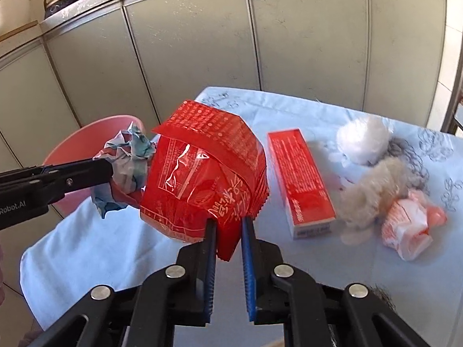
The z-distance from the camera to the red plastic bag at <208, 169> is 13.4 centimeters.
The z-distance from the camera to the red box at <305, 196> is 22.2 centimeters.
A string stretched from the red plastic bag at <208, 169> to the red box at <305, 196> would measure 12.5 centimeters.
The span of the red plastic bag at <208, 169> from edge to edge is 7.6 centimeters.
